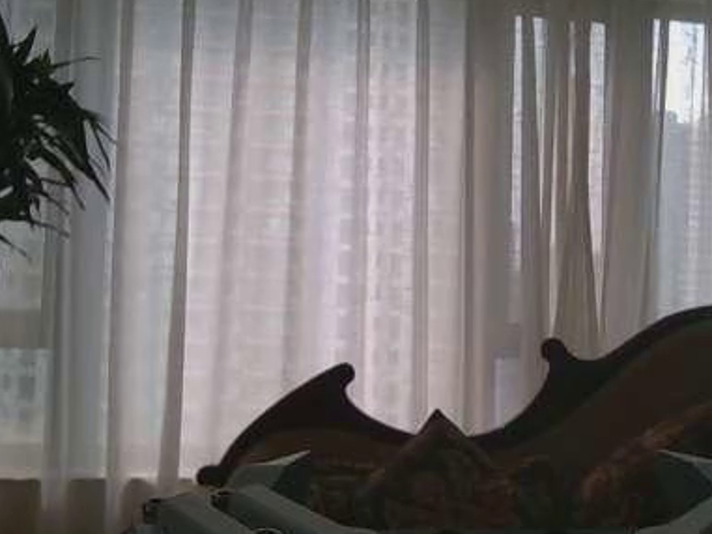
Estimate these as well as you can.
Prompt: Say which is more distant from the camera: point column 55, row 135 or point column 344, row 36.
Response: point column 344, row 36

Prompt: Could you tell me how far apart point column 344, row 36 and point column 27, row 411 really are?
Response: 1.60m

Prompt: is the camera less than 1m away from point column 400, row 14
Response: no

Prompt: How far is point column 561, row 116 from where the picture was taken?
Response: 2.53m

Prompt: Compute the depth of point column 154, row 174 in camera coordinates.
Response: 2.48m

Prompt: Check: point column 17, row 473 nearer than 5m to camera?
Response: yes

